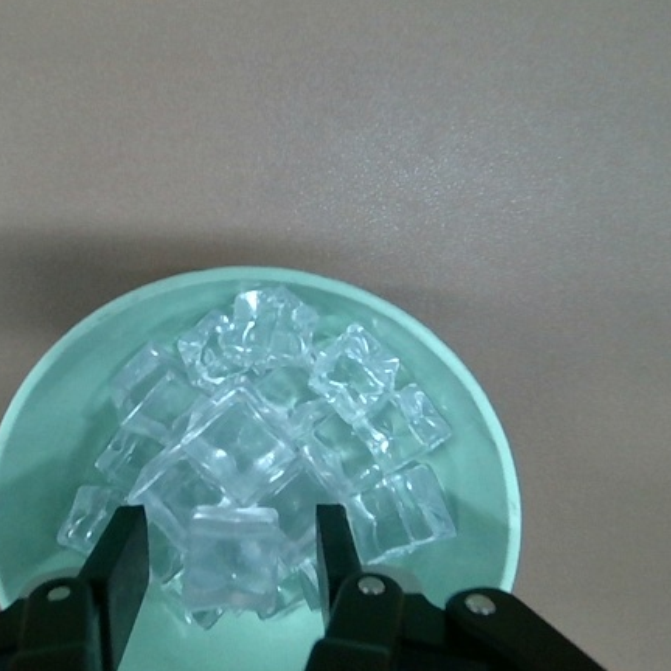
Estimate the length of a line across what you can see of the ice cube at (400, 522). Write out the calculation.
Physical size ≈ 2.1 cm
Opposite edges: (384, 478), (411, 551)
Apparent size = √((411 - 384)² + (551 - 478)²) = 78 px
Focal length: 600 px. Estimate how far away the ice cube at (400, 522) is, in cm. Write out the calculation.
Depth = focal length × physical size / apparent size = 600 × 2.1 / 78 = 16.2 cm
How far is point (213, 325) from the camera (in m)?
0.169
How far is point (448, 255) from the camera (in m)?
0.193
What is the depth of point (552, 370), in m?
0.197
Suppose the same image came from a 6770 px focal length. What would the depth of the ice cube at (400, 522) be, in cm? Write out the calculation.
Depth = focal length × physical size / apparent size = 6770 × 2.1 / 78 = 182.3 cm
